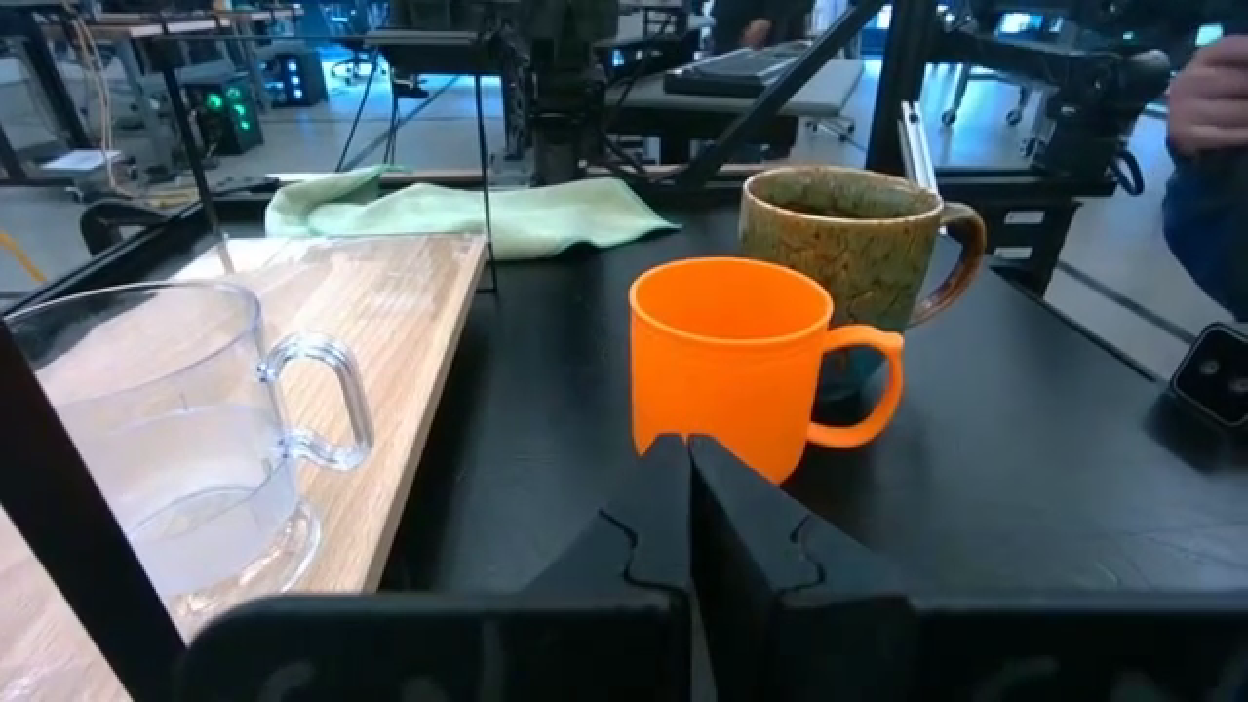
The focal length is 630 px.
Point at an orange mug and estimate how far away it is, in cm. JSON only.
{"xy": [751, 371], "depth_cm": 24.3}
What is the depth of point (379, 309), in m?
0.38
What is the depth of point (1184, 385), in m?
0.34
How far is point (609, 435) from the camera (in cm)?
32.9
